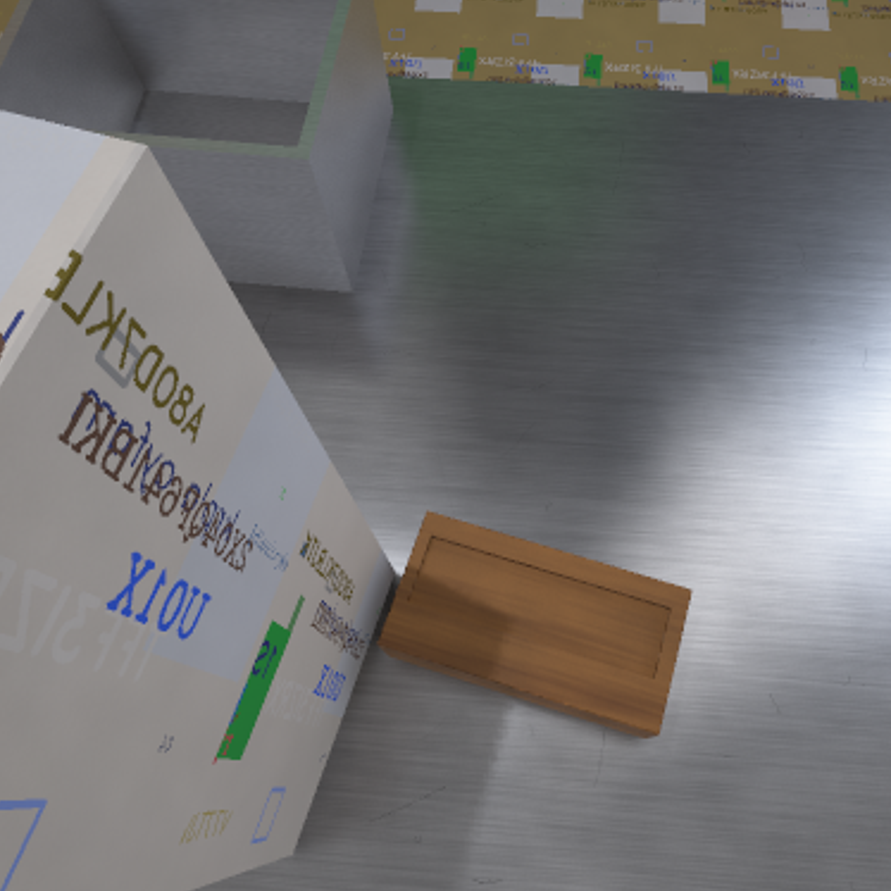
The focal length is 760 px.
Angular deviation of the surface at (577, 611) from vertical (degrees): 90°
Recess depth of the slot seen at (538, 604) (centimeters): 0.3 centimeters
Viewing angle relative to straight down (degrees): 25°
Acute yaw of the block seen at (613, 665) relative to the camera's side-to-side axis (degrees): 19°
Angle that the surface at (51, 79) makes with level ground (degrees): 90°
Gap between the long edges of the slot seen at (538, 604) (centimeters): 2.7 centimeters
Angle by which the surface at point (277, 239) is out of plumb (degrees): 0°
